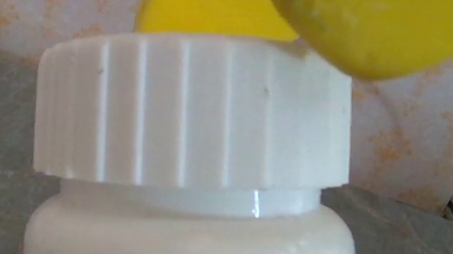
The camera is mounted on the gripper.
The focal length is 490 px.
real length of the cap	1.4 inches
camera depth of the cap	1.9 inches
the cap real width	0.6 inches
